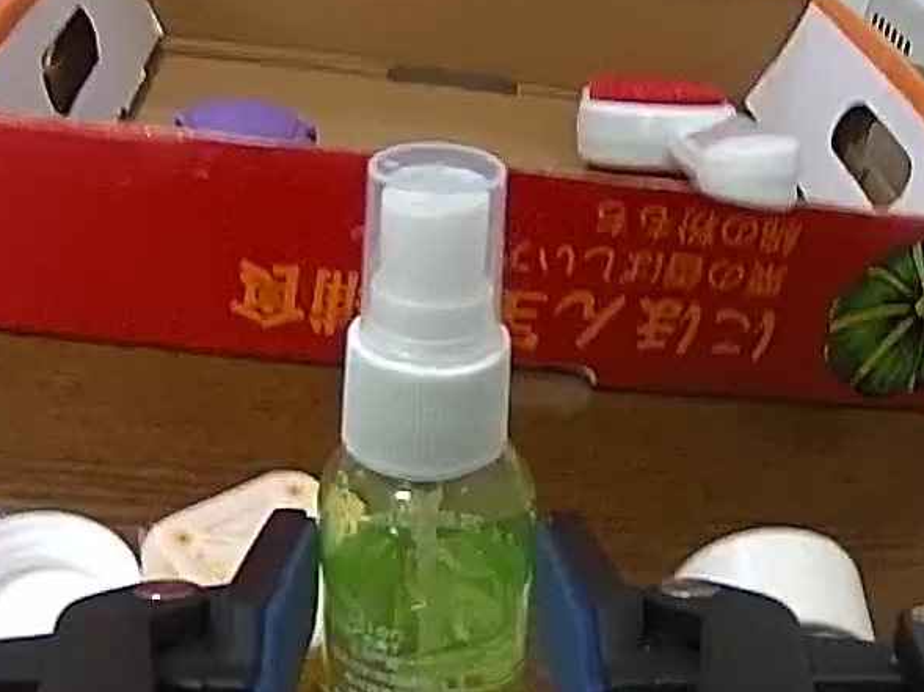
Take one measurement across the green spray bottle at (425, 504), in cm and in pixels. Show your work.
Physical span ≈ 2.8 cm
Edges: (319, 504), (535, 504)
Span in pixels = 535 - 319 = 216 px
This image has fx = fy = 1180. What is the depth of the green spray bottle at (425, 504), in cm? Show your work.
Depth = focal length × physical span / span in pixels = 1180 × 2.8 / 216 = 15.3 cm
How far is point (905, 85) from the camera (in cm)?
41.9
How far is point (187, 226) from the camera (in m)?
0.30
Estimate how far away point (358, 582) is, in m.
0.14
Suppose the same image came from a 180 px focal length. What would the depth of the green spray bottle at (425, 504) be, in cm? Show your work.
Depth = focal length × physical span / span in pixels = 180 × 2.8 / 216 = 2.3 cm
